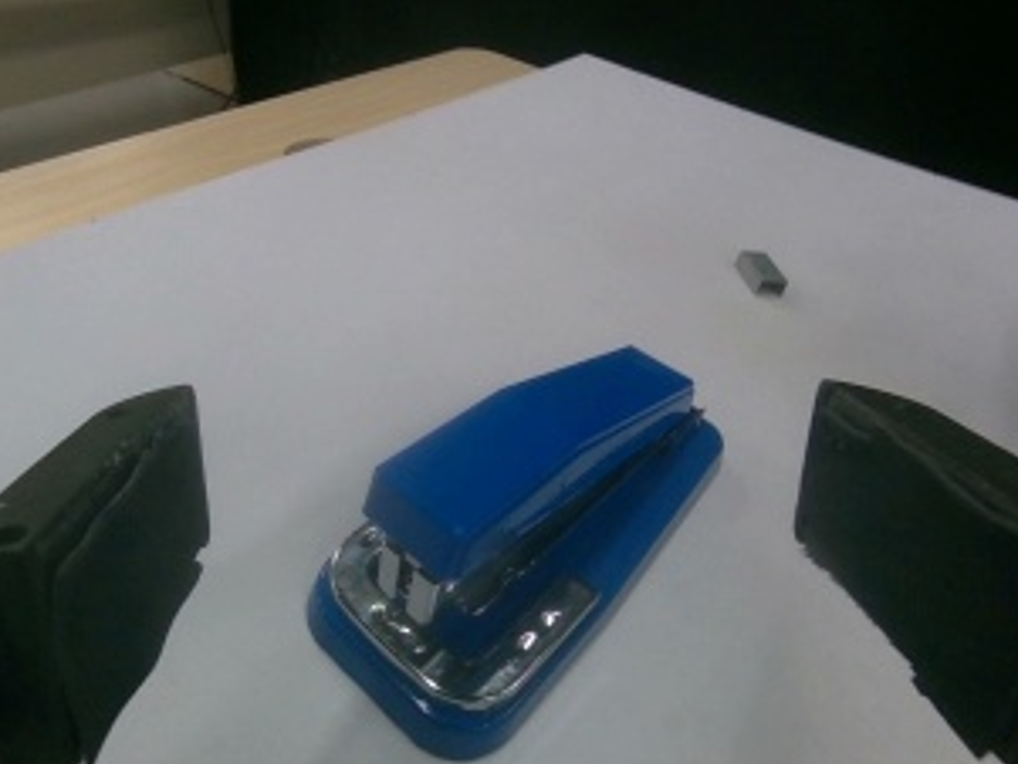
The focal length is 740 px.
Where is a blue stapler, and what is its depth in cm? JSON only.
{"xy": [525, 505], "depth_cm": 14.7}
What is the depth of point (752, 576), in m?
0.203
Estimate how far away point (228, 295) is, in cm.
27.3
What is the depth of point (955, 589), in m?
0.071
